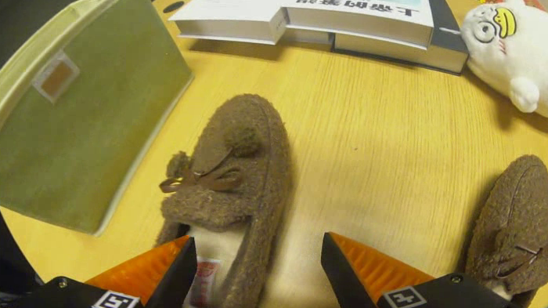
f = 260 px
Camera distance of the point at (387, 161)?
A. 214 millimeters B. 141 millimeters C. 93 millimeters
A.
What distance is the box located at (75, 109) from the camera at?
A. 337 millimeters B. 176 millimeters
B.
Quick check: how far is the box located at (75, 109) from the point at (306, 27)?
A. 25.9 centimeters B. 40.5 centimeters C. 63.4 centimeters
A.
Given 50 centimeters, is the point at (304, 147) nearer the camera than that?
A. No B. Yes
B.
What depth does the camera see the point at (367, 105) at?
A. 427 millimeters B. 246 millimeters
B.
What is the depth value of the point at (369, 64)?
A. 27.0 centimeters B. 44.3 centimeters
A.
